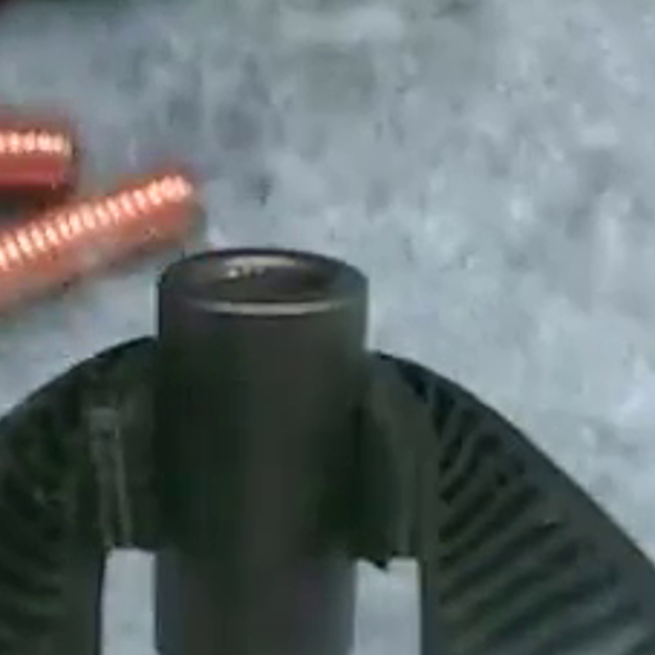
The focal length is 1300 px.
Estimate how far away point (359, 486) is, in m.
0.116
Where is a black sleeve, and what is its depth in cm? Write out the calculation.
Location: (258, 500)
Opposite edges: (157, 470), (362, 470)
Span in pixels = 362 - 157 = 205 px
True span: about 1.8 cm
Distance from the camera = focal length * true span / span in pixels = 1300 * 1.8 / 205 = 11.4 cm
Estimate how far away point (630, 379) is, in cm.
15.7
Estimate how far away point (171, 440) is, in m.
0.114
